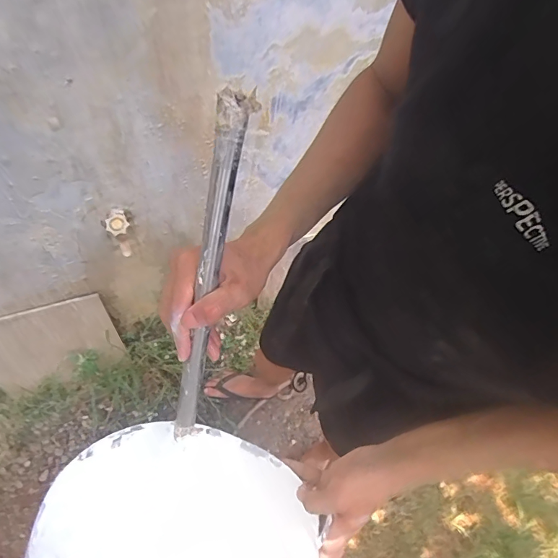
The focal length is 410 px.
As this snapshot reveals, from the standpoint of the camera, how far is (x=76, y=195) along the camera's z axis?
806 mm

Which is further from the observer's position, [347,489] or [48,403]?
[48,403]

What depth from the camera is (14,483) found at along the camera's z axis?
109.9cm

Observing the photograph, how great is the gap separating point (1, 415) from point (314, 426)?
0.970 metres

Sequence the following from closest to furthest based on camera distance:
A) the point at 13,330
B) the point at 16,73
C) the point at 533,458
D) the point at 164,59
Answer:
the point at 533,458
the point at 16,73
the point at 164,59
the point at 13,330

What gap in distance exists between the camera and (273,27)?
2.311ft

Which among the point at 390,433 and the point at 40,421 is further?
the point at 40,421

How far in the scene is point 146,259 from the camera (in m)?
1.055

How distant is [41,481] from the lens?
3.636ft

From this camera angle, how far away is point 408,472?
0.371m

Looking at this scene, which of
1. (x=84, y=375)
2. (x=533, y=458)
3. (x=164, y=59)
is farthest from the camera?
(x=84, y=375)

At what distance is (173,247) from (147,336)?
0.404m

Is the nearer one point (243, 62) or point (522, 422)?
point (522, 422)

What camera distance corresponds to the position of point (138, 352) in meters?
1.274

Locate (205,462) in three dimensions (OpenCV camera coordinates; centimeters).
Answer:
(-8.3, 20.8, 44.9)

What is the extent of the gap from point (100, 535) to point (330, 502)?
23.6 cm

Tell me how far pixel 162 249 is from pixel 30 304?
35.4 cm

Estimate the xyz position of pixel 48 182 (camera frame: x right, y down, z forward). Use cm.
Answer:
(-42.7, -17.6, 75.5)

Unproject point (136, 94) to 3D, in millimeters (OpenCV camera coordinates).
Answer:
(-235, -302, 688)

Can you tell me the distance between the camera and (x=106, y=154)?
2.438 ft

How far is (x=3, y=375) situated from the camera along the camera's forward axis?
112.0cm

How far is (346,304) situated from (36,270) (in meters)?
0.790

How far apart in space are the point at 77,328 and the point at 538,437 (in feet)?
3.627
